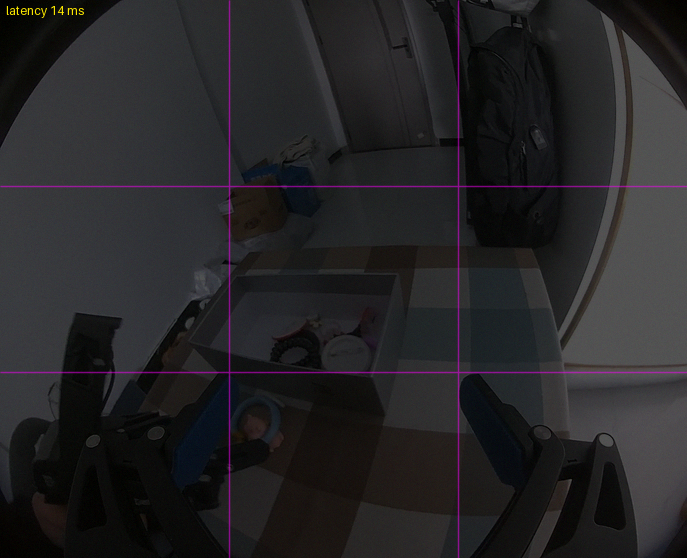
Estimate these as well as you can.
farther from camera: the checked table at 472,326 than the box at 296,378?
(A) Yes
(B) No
A
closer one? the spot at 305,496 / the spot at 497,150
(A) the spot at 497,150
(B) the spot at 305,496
B
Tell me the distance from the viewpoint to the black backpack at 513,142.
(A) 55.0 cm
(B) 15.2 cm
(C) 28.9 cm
C
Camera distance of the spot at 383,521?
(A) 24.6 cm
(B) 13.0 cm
B
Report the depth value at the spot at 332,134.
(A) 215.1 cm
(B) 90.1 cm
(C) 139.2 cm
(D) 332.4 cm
A
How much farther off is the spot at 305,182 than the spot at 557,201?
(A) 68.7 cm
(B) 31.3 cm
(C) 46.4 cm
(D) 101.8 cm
D
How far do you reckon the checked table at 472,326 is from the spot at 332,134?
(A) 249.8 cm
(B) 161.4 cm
A
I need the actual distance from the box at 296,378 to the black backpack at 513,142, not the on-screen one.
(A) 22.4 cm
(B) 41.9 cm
B
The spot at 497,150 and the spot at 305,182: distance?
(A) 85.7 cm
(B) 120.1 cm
B
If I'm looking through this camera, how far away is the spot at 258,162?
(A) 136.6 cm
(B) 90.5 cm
A
